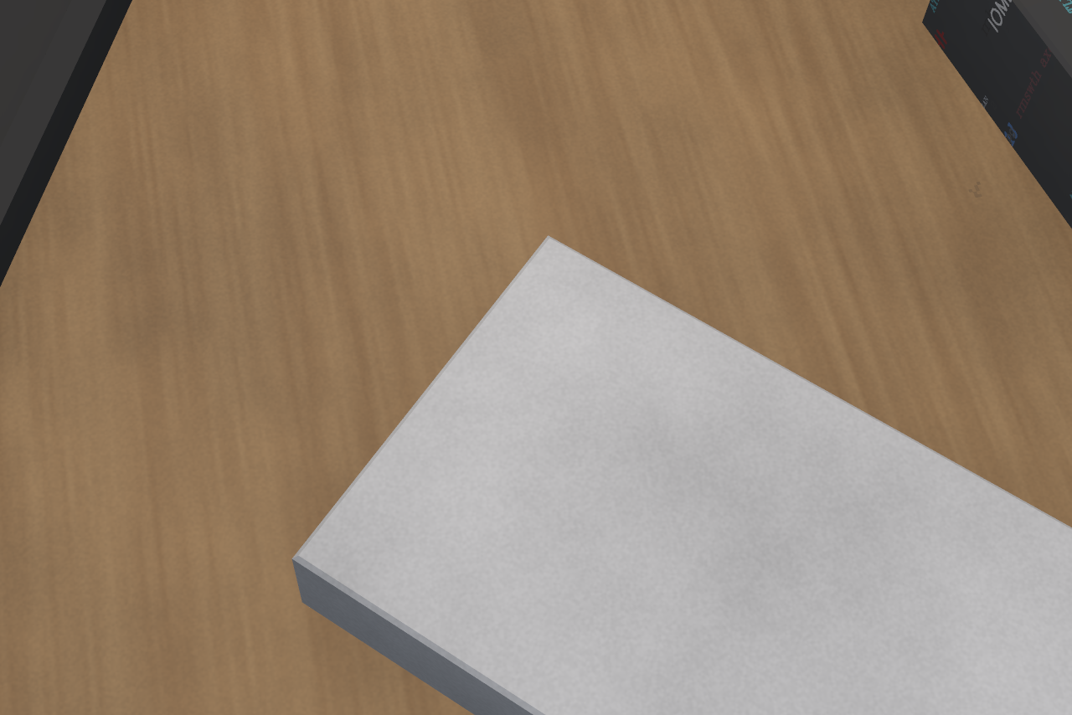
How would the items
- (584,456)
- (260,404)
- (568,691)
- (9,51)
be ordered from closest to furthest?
(568,691) < (584,456) < (260,404) < (9,51)

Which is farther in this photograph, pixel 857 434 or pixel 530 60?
pixel 530 60

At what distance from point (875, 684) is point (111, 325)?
15.2 centimetres

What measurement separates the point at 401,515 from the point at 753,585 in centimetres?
5.8

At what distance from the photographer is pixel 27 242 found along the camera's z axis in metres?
0.308

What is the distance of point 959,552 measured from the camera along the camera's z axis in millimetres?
261

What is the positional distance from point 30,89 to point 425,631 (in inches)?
5.52

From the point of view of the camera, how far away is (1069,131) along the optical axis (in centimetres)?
30.9

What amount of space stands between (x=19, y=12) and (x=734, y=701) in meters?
0.205

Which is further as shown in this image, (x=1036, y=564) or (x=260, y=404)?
(x=260, y=404)

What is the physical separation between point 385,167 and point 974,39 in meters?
0.123

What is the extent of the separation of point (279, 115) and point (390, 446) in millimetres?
92

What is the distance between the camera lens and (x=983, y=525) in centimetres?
26.4

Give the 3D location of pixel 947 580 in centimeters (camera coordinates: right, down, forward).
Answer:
(6.6, 3.6, 25.9)

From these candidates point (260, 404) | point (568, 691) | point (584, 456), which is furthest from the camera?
point (260, 404)

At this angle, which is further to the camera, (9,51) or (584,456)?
(9,51)

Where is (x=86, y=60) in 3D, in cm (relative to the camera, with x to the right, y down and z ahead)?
(-9.0, -6.0, 32.2)

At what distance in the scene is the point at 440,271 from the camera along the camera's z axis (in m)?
0.309

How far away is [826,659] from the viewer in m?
0.251

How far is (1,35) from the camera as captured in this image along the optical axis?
330mm

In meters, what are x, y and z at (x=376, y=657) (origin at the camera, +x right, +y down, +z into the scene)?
(-0.027, 0.050, 0.270)

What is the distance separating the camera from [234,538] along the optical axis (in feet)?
0.917

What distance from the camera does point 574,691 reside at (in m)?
0.247
